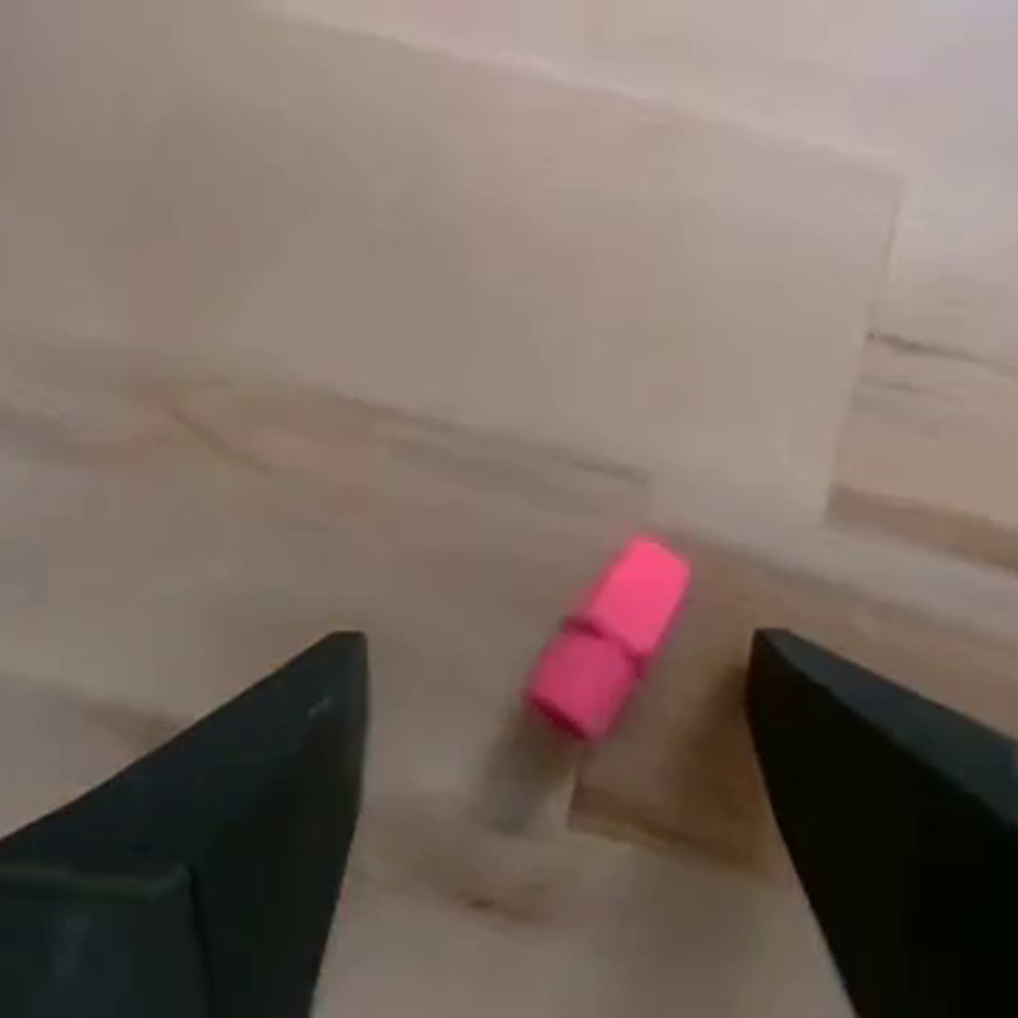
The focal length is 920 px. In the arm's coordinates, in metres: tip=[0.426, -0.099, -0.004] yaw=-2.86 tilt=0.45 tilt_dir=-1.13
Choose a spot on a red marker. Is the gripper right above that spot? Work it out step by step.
Red marker: pixel (609, 640)
Going straight down, the gripper lands at: (573, 664)
Gap right in the image ≈ 0.004 m
Gap up in the image ≈ 0.003 m
Image right, in the arm's axes = (cos(yaw), sin(yaw)) = (cos(-2.86), sin(-2.86)) = (-0.961, -0.278)
Image up, in the arm's axes = (-sin(yaw), cos(yaw)) = (0.278, -0.961)
Move = gap right · image right + gap up · image up = 0.004 · (-0.961, -0.278) + 0.003 · (0.278, -0.961) = (-0.003, -0.004) m
New position = tip + move = (0.426, -0.099) + (-0.003, -0.004) = (0.423, -0.103) m
Length of the move = √((-0.003)² + (-0.004)²) = 0.005 m
Lined up (within 0.02 m)? 0.005 < 0.02, so yes
